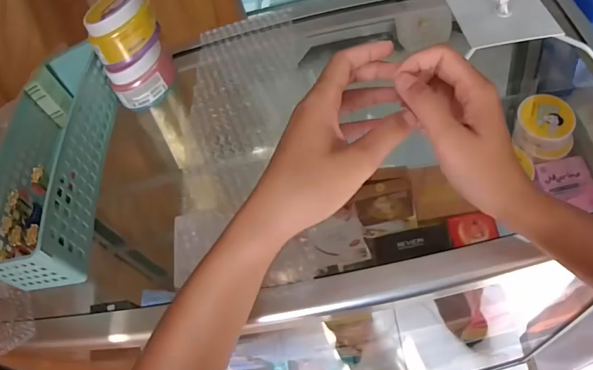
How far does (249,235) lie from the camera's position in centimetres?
25.1

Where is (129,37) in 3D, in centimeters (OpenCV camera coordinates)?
(-19.9, -16.1, 45.2)

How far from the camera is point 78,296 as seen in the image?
2.254ft

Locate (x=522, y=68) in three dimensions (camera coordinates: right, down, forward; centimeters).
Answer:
(34.7, -18.8, 60.1)

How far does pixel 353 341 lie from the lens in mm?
1317

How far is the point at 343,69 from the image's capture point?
10.64 inches

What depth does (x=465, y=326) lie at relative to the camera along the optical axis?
1114mm

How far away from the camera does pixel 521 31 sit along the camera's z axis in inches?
15.07

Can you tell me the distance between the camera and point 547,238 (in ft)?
0.785

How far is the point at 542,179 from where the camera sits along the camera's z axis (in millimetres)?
507

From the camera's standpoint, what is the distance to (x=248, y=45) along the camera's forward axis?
52.8 cm
